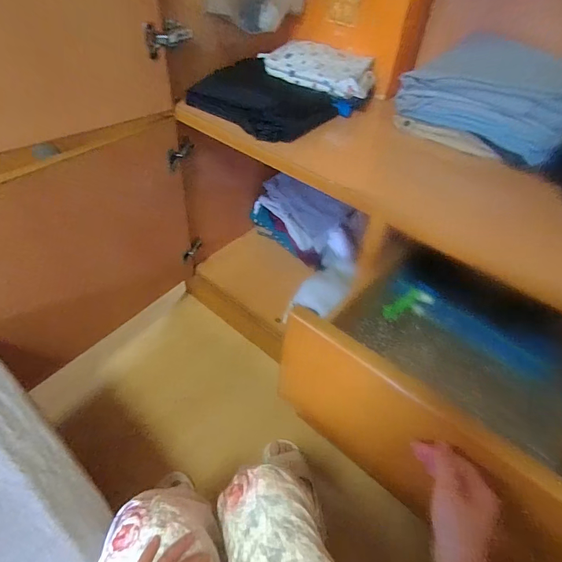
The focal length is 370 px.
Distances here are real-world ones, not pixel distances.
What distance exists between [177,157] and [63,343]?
551 millimetres

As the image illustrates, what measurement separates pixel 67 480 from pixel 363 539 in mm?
719

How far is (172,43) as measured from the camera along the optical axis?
0.727 m

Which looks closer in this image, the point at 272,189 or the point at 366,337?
the point at 366,337

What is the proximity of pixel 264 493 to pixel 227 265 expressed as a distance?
33.03 inches

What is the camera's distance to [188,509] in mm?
495

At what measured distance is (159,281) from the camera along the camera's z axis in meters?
1.103

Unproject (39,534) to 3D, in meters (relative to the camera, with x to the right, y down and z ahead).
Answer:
(-0.327, 0.344, 0.499)

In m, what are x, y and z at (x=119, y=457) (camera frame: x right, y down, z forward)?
(-0.415, 0.452, 0.944)

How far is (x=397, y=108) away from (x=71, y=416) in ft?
3.520

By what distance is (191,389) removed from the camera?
106.4 centimetres

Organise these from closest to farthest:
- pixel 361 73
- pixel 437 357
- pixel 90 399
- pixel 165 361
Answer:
pixel 437 357, pixel 361 73, pixel 90 399, pixel 165 361

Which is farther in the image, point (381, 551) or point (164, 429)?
point (164, 429)

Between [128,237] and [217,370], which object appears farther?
[217,370]

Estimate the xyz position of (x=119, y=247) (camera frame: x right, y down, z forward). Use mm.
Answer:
(-429, -90, 978)

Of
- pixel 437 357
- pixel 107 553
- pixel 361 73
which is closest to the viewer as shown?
pixel 107 553

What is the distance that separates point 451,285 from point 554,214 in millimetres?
249

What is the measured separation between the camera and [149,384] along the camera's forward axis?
1.054m

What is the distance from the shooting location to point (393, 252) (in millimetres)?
766

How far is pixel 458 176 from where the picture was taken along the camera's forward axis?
877 mm

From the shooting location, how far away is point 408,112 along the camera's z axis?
770 millimetres

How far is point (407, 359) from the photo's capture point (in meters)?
0.678

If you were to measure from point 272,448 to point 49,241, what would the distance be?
2.363 ft
